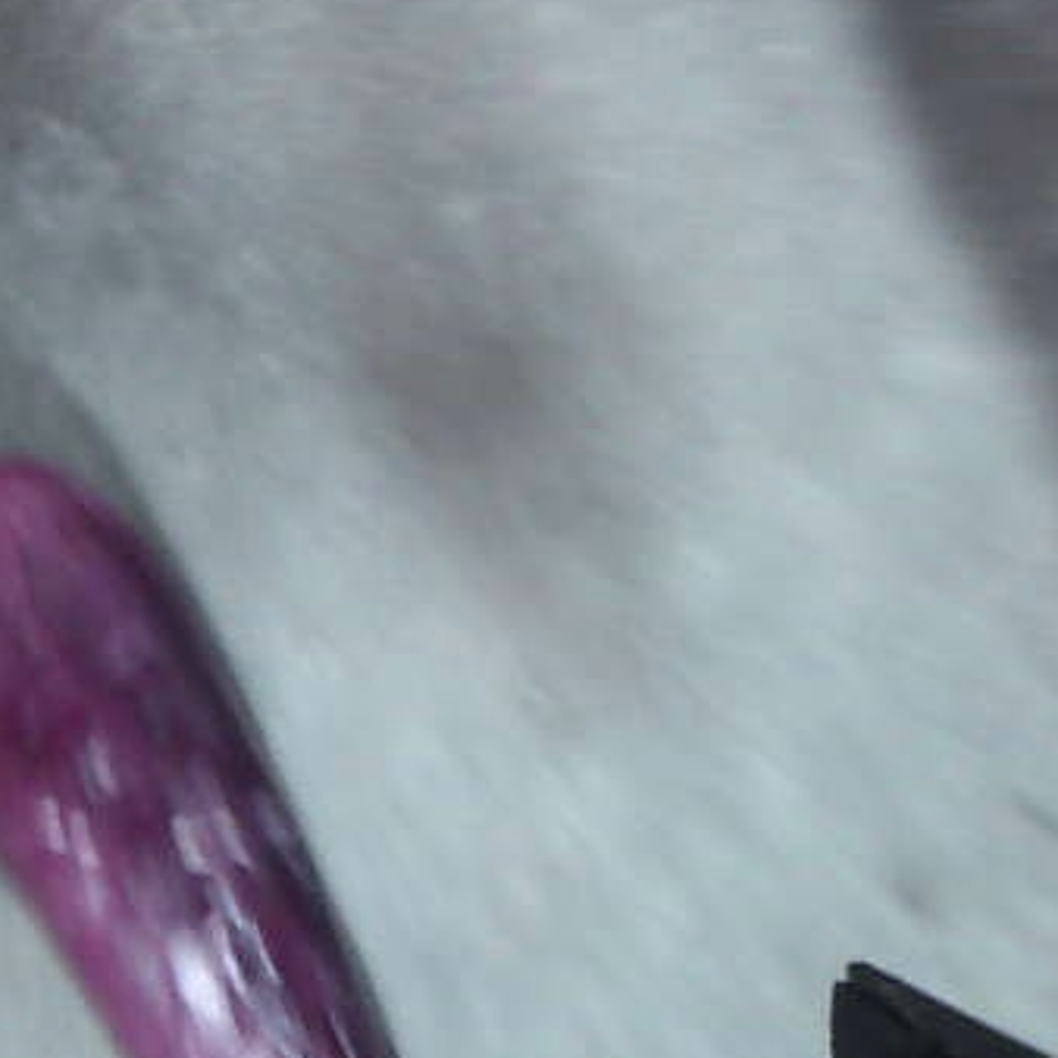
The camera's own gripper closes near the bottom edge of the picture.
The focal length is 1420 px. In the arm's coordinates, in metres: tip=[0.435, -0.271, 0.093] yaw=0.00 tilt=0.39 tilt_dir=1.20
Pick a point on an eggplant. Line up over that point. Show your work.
Eggplant: pixel (161, 950)
Going straight down, the gripper lands at: (301, 943)
Offset right in the picture ≈ -0.018 m
Offset up in the picture ≈ 0.000 m
Picture right, in the arm's axes = (cos(yaw), sin(yaw)) = (cos(0.00), sin(0.00)) = (1.000, 0.000)
Picture up, in the arm's axes = (-sin(yaw), cos(yaw)) = (0.000, 1.000)
Move = offset right · picture right + offset up · picture up = -0.018 · (1.000, 0.000) + 0.000 · (0.000, 1.000) = (-0.018, 0.000) m
New position = tip + move = (0.435, -0.271) + (-0.018, 0.000) = (0.417, -0.271) m
Distance to move = √((-0.018)² + 0.000²) = 0.018 m
Already lined up (within 0.02 m)? 0.018 < 0.02, so yes
